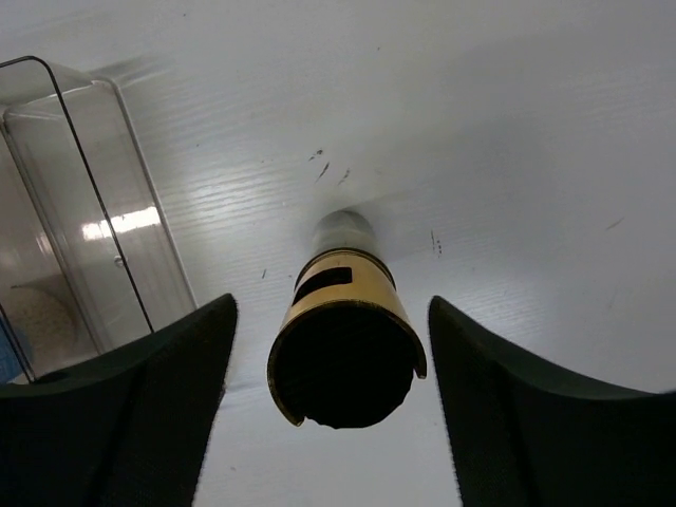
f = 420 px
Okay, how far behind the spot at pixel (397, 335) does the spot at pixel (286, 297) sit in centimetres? 17.6
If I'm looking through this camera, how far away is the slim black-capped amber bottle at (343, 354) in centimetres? 11.2
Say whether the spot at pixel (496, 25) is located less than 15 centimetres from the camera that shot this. No
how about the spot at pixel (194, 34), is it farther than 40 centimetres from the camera No
